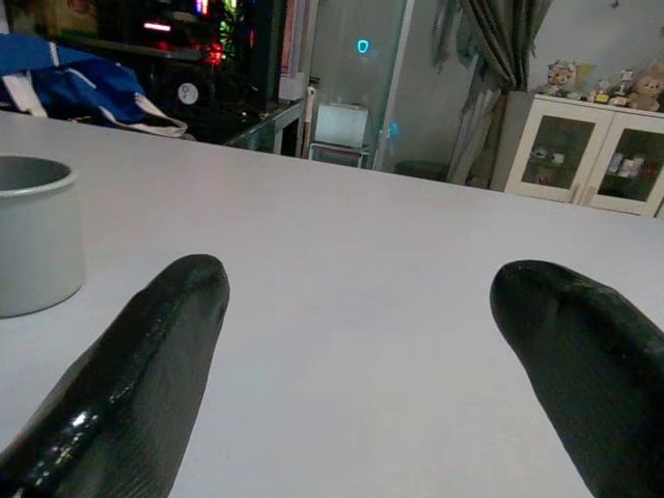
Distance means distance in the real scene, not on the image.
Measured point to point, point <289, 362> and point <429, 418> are eight centimetres apart.
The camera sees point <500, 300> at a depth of ten centimetres.
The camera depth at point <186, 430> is eight centimetres.
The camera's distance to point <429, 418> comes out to twenty-two centimetres.
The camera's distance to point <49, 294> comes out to twenty-six centimetres.
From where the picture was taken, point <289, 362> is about twenty-four centimetres away.
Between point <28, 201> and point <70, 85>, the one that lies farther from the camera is point <70, 85>.
